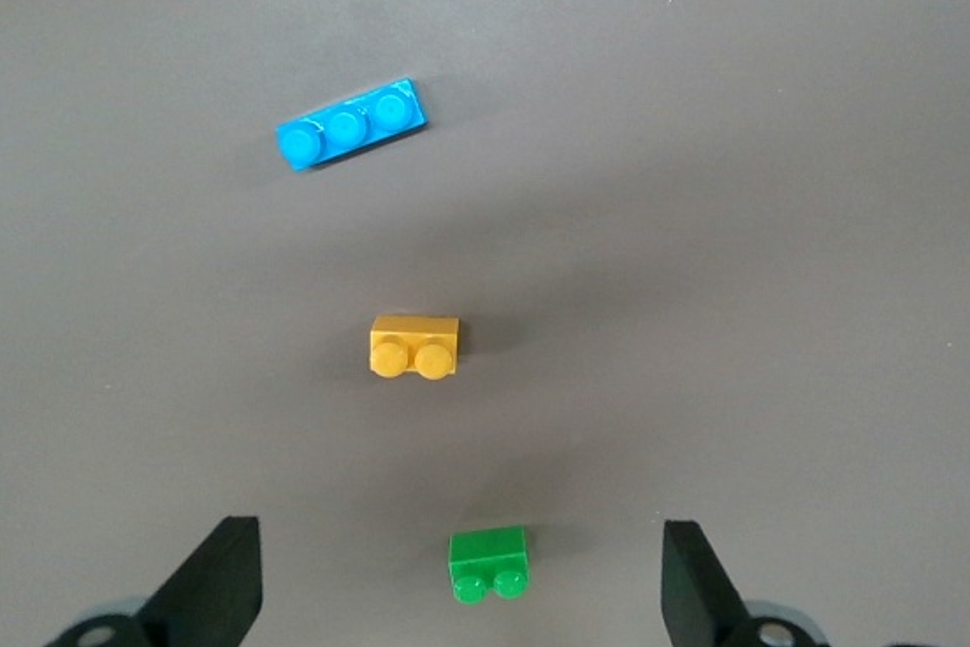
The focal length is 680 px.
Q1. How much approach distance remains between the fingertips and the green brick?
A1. 36.1 cm.

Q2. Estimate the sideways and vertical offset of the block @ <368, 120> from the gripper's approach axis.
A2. 8.1 cm left, 13.9 cm up.

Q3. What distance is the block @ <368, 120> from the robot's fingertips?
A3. 33.3 cm.

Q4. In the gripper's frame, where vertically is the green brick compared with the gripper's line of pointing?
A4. 19.6 cm down.

